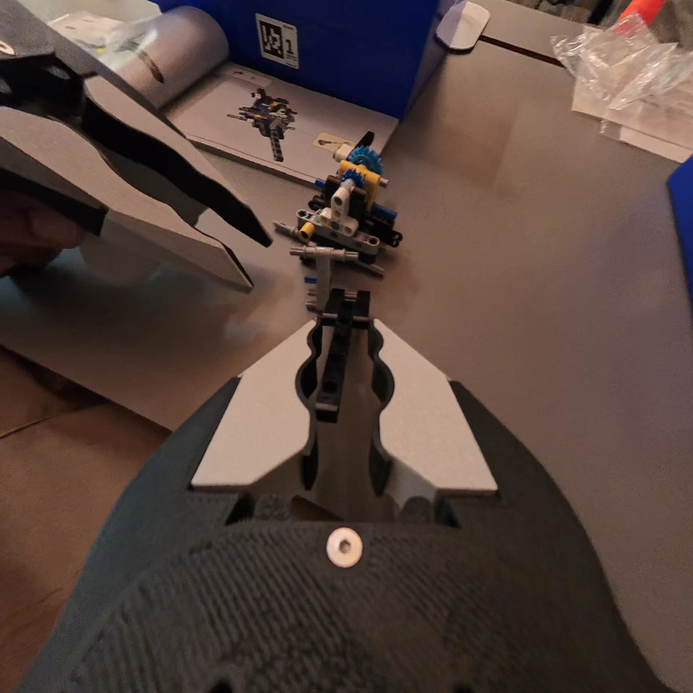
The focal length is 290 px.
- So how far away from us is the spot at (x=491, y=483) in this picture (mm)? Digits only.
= 64
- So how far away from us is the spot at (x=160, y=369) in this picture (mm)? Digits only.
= 162
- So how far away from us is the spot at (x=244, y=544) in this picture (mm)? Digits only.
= 50
